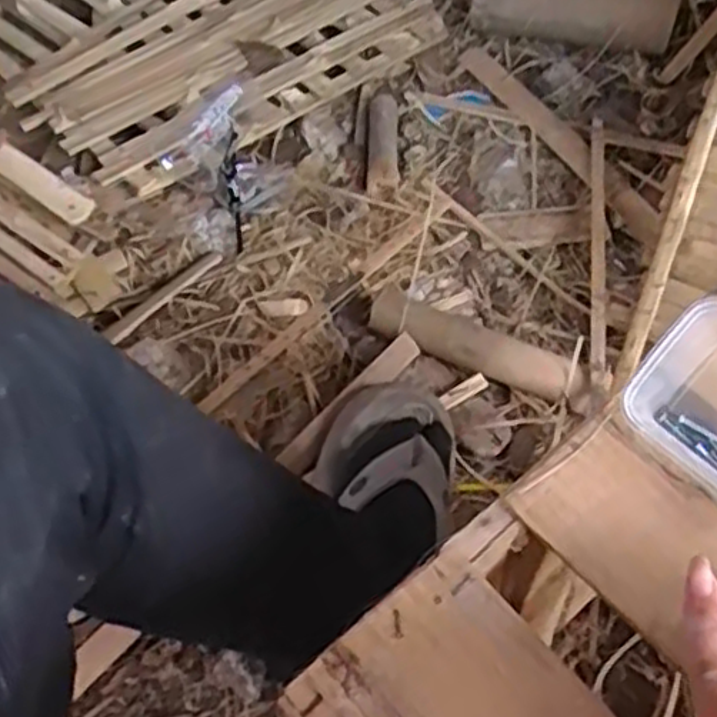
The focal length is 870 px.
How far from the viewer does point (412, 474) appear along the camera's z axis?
0.740 meters

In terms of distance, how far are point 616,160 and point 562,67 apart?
0.197 metres

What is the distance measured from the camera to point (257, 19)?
1.155m

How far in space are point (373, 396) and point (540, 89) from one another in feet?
1.730

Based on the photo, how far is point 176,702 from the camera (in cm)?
72.2

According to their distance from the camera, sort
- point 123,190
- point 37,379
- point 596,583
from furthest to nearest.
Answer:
point 123,190 > point 596,583 > point 37,379

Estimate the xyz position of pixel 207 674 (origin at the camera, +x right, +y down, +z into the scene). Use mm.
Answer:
(-122, 255, 723)

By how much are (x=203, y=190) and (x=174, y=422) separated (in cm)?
57.6

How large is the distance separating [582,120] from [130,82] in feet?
1.837

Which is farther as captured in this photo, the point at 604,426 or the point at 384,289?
the point at 384,289

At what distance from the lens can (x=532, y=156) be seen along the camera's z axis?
102.2 cm

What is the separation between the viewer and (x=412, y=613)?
0.411 m

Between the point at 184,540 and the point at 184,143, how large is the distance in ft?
2.013

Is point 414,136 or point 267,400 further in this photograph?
point 414,136

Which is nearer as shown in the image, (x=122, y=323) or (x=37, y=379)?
(x=37, y=379)

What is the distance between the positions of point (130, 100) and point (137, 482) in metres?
0.720

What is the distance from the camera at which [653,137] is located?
1050 millimetres

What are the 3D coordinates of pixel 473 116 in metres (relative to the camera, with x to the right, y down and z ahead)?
(0.145, -0.306, 1.085)

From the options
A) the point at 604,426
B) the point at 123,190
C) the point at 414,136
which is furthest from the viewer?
the point at 414,136

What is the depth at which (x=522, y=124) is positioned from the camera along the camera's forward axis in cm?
105.8

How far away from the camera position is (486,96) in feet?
3.610

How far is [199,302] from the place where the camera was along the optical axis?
0.907 m

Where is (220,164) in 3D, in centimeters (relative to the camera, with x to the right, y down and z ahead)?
(-15.2, -21.4, 95.1)
